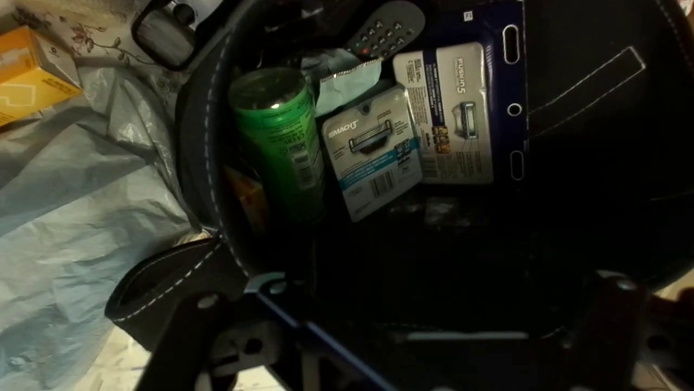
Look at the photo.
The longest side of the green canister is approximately 15.4 centimeters.
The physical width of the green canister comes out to 6.6 centimeters.
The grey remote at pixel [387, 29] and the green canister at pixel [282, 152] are 14.5 centimeters apart.
